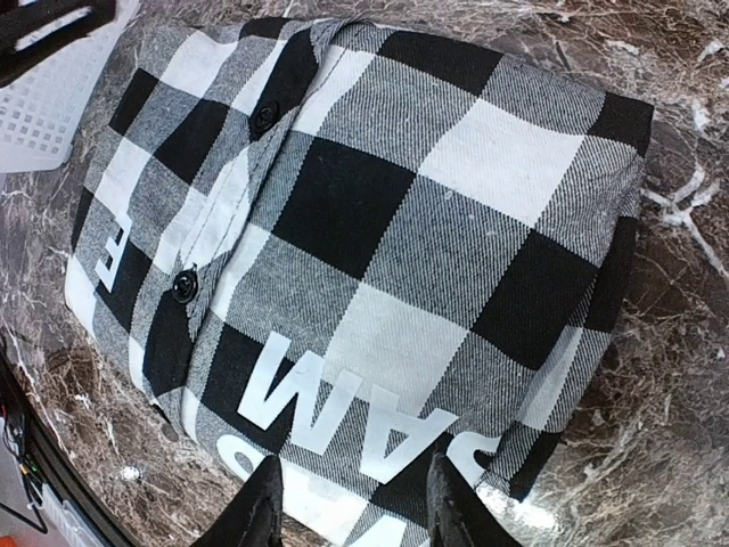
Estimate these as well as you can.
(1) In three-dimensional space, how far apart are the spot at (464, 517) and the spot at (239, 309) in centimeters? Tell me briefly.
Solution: My estimate is 10.0 centimetres.
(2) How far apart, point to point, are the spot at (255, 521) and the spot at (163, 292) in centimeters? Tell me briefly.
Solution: Around 10.7 centimetres.
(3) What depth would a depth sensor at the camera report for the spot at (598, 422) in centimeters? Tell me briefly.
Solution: Somewhere near 12.5 centimetres.
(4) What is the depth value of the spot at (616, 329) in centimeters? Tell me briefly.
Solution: Depth: 12.6 centimetres.
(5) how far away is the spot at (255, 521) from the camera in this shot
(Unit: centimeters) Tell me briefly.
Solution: Roughly 6.6 centimetres from the viewpoint.
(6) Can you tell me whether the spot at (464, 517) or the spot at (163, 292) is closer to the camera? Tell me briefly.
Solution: The spot at (464, 517) is in front.
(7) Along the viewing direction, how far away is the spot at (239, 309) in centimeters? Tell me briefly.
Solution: Looks like 13.4 centimetres.
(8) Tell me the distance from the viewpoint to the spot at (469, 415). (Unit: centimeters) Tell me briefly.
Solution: 11.5 centimetres.
